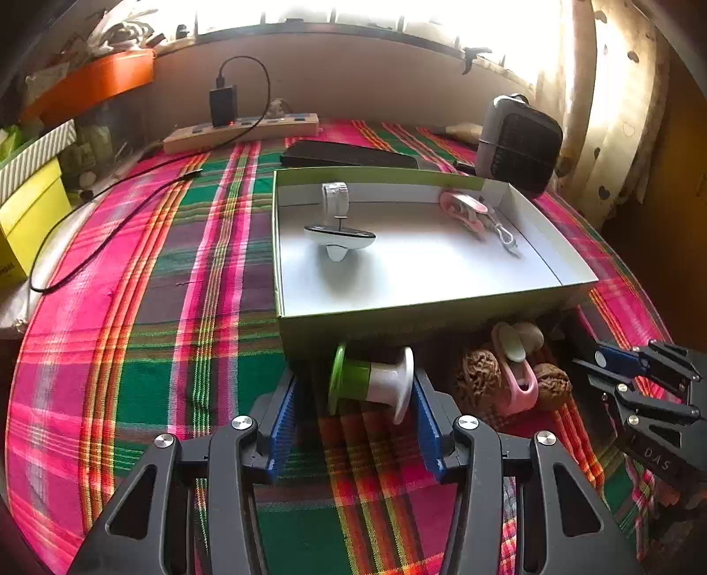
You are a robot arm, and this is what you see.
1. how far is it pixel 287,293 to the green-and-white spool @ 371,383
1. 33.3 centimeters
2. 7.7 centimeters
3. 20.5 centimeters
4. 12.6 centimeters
2
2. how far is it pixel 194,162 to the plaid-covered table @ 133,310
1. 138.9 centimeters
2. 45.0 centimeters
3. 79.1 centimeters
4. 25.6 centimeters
4
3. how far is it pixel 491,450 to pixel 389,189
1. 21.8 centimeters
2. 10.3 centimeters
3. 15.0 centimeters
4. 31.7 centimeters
1
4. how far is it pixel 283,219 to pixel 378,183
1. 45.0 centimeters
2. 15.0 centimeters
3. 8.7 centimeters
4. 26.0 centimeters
3
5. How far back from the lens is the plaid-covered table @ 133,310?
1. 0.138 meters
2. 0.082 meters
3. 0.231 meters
1
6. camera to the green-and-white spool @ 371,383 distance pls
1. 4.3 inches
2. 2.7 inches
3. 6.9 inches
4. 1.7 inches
1
